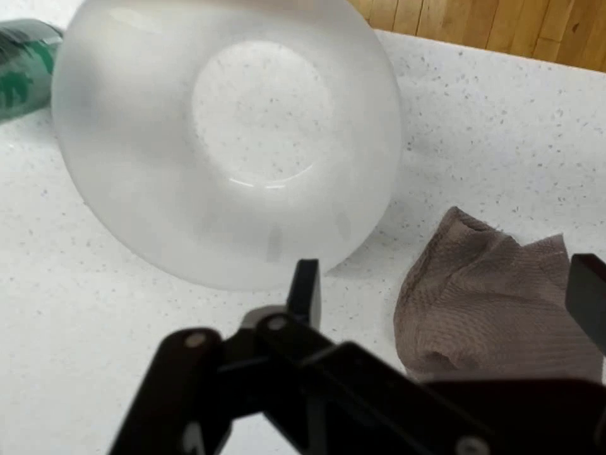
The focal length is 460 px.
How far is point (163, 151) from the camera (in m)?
0.331
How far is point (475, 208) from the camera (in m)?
0.369
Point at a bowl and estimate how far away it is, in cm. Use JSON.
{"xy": [225, 100], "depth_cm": 33.8}
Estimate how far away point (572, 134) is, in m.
0.344
